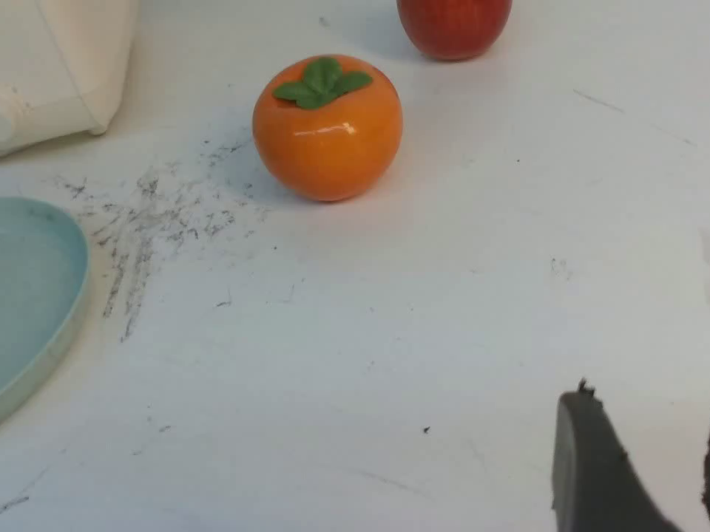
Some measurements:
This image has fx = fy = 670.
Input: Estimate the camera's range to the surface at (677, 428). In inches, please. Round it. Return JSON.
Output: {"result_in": 10}
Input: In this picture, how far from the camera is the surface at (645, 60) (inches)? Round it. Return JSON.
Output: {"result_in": 18}
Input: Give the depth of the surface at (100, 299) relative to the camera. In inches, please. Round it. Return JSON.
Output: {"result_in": 14}
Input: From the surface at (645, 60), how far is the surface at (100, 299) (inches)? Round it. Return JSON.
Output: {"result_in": 15}
